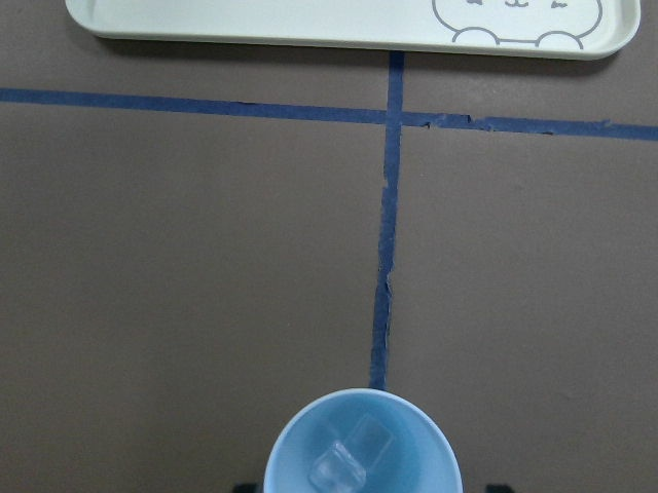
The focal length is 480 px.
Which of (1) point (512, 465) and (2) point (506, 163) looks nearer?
(1) point (512, 465)

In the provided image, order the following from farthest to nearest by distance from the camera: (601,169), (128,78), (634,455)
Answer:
(128,78) > (601,169) > (634,455)

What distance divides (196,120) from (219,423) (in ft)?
0.62

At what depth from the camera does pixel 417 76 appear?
1.020 feet

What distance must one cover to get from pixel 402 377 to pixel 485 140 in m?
0.16

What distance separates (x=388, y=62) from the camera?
31.4cm

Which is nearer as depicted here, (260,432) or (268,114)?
(260,432)

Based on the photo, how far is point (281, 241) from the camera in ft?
0.95

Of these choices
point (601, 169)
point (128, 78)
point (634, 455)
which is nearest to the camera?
point (634, 455)

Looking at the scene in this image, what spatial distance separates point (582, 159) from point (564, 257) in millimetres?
64

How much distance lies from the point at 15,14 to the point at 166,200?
181mm

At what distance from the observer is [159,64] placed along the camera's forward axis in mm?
319

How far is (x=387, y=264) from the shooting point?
0.29m

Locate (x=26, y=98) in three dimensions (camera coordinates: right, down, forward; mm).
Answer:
(-203, -98, 316)

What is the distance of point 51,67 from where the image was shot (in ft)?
1.05

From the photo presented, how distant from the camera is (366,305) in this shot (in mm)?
281

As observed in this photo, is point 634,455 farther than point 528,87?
No

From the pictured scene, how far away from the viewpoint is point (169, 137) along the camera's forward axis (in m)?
0.31

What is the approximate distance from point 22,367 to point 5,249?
74 mm

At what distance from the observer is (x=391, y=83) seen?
311 millimetres

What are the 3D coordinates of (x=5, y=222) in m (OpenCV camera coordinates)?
(-0.205, -0.014, 0.299)

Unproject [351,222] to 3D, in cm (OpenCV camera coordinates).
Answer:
(1.3, -1.4, 29.2)

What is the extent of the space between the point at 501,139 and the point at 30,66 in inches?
12.49
